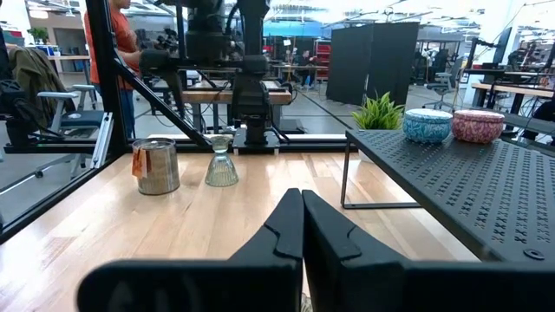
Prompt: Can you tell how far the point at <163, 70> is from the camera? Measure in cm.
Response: 42.9 cm.

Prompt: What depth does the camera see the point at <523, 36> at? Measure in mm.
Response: 3457 mm.

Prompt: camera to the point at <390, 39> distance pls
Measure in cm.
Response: 409.8 cm.

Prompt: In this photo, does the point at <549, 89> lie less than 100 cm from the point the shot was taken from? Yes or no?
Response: No.

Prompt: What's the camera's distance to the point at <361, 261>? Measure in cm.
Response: 5.8 cm.

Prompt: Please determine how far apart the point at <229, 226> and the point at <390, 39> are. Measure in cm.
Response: 445.1 cm.

